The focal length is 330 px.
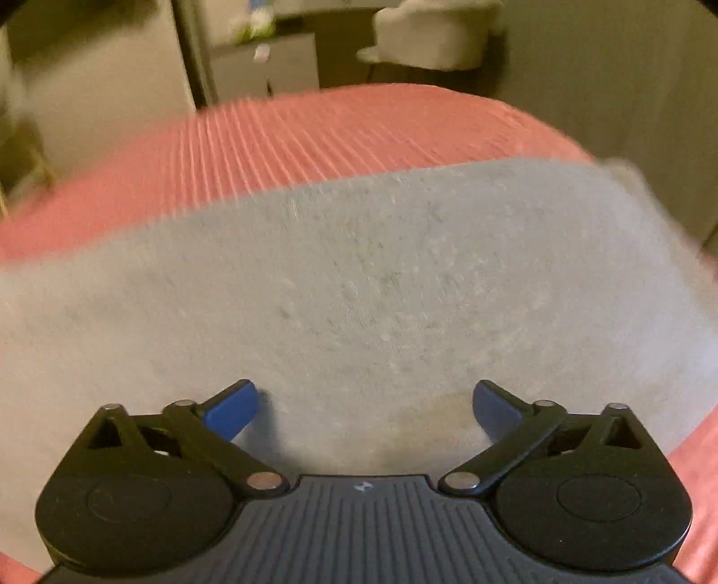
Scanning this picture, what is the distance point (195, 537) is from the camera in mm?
39

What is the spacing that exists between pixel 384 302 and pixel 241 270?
88 mm

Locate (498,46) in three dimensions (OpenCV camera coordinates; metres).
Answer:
(0.537, -1.069, 0.998)

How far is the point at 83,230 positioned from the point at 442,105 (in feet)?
1.347

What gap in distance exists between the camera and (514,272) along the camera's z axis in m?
0.184

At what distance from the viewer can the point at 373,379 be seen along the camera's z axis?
0.151 metres

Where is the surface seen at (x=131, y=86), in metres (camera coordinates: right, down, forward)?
(-1.212, -1.133, 1.125)

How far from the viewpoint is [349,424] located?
0.139 m

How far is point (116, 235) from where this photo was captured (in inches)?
8.18

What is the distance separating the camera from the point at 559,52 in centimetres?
74.4

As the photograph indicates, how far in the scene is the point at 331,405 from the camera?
145 millimetres

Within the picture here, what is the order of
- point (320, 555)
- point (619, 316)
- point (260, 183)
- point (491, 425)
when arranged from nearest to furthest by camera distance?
point (320, 555)
point (491, 425)
point (619, 316)
point (260, 183)

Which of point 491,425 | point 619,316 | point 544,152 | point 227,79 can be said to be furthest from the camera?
point 227,79

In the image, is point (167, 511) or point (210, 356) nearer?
point (167, 511)

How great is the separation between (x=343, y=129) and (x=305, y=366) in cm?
24.0

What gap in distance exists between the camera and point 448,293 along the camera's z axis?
177 mm

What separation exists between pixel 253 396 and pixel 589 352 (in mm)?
166

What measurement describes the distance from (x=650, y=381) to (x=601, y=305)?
0.057 metres

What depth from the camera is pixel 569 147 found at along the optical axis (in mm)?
307

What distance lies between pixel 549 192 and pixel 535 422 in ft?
0.735

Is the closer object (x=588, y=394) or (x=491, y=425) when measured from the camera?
(x=491, y=425)

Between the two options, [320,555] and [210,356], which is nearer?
[320,555]

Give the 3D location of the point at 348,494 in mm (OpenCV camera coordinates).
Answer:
(-3, 34, 54)
